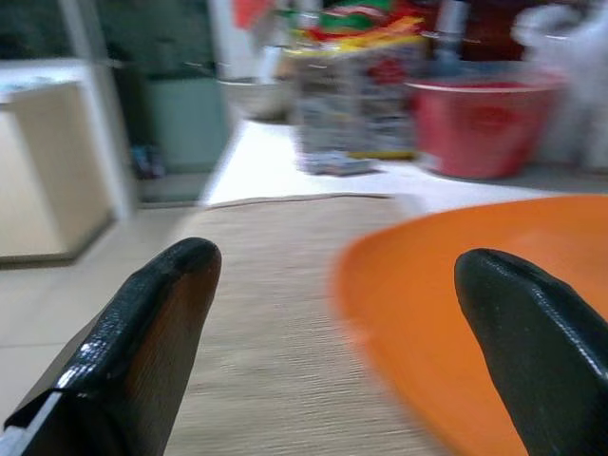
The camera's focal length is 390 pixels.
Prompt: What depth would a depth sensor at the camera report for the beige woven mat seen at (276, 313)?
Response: 0.194 metres

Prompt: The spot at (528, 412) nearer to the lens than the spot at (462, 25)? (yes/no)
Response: yes

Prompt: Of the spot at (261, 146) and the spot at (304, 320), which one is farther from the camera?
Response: the spot at (261, 146)

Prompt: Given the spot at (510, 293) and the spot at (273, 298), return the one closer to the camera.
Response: the spot at (510, 293)

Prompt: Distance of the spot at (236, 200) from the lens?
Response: 0.332 metres

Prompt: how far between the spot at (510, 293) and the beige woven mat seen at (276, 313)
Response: 0.132 metres

